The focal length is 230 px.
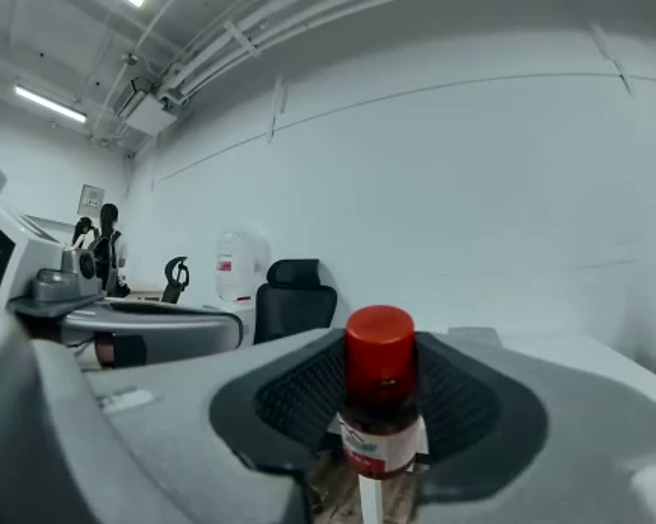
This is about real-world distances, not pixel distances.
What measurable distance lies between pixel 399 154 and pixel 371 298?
793 mm

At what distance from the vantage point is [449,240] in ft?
3.189

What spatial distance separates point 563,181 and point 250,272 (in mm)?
1833

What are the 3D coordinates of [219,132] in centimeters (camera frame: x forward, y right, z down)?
(206.7, -116.1, -125.0)

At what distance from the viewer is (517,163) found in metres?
0.775

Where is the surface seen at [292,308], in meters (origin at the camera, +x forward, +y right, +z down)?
(1.297, -0.196, 0.257)

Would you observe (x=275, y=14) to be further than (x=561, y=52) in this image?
Yes

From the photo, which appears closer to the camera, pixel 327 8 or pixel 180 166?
pixel 327 8

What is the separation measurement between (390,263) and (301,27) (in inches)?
67.64

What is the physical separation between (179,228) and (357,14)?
2725mm

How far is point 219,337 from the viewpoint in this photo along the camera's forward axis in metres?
0.148

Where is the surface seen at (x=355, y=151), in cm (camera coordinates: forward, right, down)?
(124.3, 14.8, -65.0)

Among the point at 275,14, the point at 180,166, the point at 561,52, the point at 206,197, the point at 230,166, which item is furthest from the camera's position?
the point at 180,166

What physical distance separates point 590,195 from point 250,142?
234.3cm

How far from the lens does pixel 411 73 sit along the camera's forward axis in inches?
41.32

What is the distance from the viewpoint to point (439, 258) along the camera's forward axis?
100.0 cm

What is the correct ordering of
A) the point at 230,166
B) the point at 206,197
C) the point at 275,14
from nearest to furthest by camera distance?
1. the point at 275,14
2. the point at 230,166
3. the point at 206,197

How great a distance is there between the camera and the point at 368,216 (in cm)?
119.6

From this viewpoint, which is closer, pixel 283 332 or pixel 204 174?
pixel 283 332

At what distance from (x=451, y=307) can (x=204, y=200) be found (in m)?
2.195

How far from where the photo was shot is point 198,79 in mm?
1682

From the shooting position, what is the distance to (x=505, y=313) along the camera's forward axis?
0.838 m

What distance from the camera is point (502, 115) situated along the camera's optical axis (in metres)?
0.789
